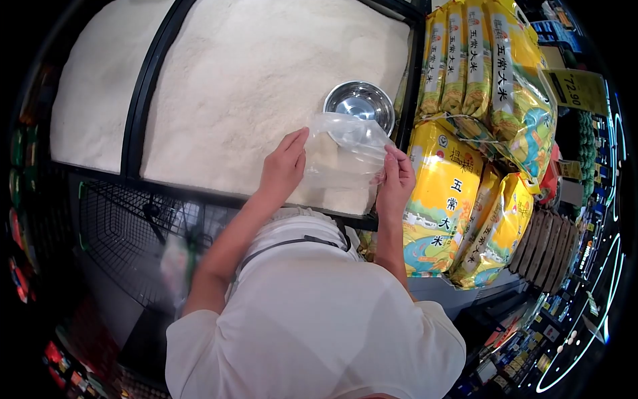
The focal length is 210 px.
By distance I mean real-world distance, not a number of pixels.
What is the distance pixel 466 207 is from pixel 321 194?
0.476m

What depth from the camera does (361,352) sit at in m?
0.157

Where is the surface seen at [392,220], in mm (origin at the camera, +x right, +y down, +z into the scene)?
(133, 37, 359)

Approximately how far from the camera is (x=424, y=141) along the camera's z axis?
50.3cm

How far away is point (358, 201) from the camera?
2.175 feet

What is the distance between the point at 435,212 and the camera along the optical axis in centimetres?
52.0

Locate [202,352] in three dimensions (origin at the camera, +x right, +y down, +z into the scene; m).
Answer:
(-0.117, 0.151, 0.139)

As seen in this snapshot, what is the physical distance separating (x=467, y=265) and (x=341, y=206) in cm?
51.8

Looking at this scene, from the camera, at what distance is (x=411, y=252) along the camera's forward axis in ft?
1.762

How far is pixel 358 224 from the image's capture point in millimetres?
582

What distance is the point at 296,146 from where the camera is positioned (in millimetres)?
355

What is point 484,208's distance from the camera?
56.3 cm

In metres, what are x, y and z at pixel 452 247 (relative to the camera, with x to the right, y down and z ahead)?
(0.446, 0.156, 0.572)

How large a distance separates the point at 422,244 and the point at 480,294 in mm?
3257

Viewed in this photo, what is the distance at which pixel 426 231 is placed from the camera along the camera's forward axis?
0.529 metres
